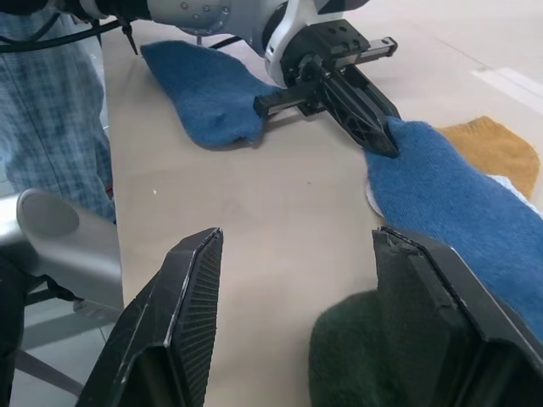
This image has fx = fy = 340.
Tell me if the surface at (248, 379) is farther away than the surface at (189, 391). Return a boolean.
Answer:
true
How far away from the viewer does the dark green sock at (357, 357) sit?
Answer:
Its depth is about 12.9 centimetres.
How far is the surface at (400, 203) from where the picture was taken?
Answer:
Looks like 18.9 centimetres.
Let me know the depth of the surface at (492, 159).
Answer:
Looks like 23.1 centimetres.
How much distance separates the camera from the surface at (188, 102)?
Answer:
25.4 centimetres or so.
